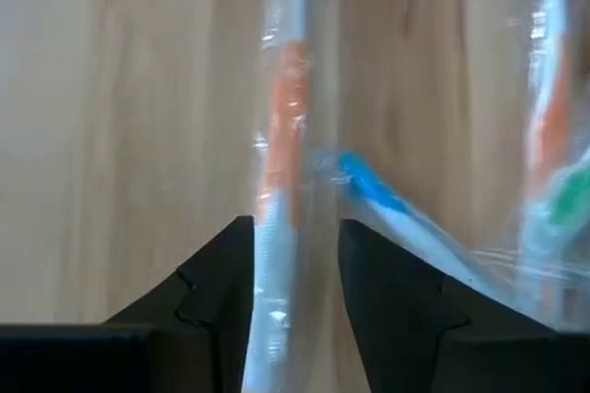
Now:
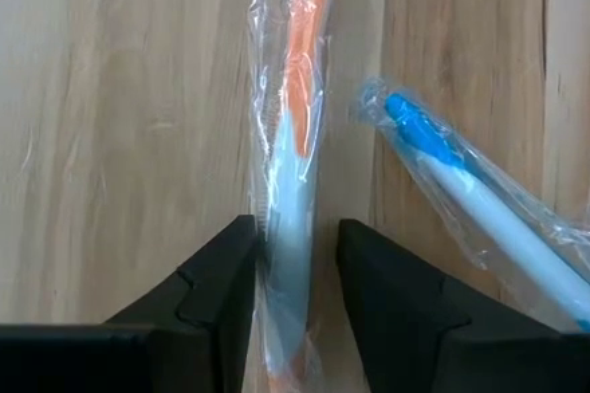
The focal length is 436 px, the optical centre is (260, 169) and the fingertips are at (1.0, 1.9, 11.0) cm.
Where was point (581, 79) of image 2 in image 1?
[496, 134]
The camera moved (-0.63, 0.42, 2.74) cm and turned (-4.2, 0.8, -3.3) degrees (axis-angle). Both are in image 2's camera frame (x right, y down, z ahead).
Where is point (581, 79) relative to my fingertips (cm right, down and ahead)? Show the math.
Same point in image 1: (496, 134)
Lens distortion: small
Corrected for the turn = (496, 134) rotated by (4.2, -0.8, 3.3) degrees = (492, 116)
Shift in x = 492 - 581 = -89 px
Pixels from centre = 492 - 260 = 232 px
Depth = (focal length * move right - pixels from centre * move ahead) / shift = (436 * (-0.63) - 232 * 2.74) / (-89) = (-274.68 - 635.68) / (-89) = -910.36 / (-89) = 10.2 cm
Right of the camera = (x - centre x) * depth / focal length = (581 - 260) * 10.2 / 436 = 7.5 cm
Down from the camera = (y - centre y) * depth / focal length = (79 - 169) * 10.2 / 436 = -2.1 cm
From the fingertips = (right, down, depth) - fingertips = (7.5, -2.1, 10.2) - (1.0, 1.9, 11.0) = (6.5, -4.0, -0.8) cm
Between the fingers? no
